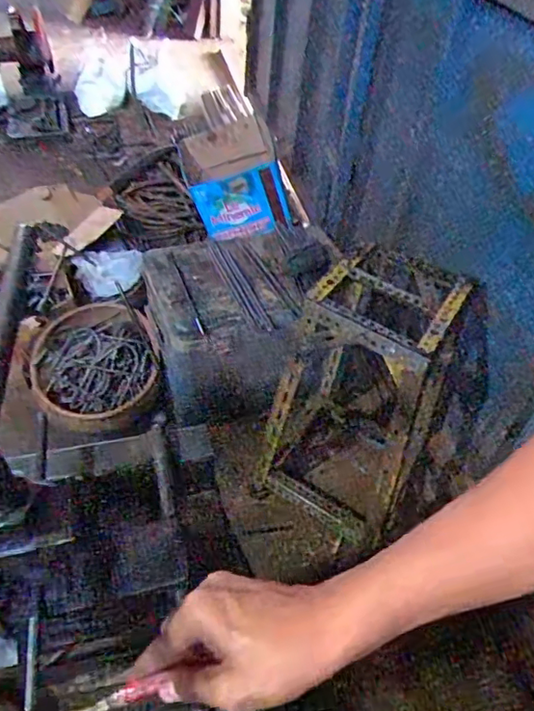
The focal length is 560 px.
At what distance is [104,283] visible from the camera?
162.4cm

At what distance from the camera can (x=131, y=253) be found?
1.680 metres

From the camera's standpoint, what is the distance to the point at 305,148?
2.193 metres

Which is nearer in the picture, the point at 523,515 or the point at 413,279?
the point at 523,515

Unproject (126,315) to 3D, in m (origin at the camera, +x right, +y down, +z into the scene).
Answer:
(-0.372, -0.106, 1.495)

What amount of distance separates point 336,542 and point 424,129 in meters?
0.886

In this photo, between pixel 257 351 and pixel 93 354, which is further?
pixel 93 354

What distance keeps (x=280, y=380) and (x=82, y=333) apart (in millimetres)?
544

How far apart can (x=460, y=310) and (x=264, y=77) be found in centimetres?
197.0

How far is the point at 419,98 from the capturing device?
3.806 ft

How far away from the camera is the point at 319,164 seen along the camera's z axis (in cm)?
228.6

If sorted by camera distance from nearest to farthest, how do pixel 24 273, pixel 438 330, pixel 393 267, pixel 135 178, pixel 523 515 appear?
pixel 523 515 → pixel 438 330 → pixel 393 267 → pixel 24 273 → pixel 135 178

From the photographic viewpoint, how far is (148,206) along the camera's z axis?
198.5 centimetres

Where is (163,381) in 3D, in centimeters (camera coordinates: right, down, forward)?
(-25.3, 6.5, 137.6)

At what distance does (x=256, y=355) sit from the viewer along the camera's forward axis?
1.228m

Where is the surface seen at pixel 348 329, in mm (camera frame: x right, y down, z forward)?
(147, -46, 1020)

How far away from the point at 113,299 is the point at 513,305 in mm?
1032

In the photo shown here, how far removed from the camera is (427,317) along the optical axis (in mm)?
1021

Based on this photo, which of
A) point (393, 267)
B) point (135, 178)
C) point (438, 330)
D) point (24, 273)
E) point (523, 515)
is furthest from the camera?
point (135, 178)

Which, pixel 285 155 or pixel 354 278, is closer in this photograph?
pixel 354 278

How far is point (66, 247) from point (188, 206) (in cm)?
49.9

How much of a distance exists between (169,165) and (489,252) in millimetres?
1305

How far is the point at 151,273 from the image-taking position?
4.312ft
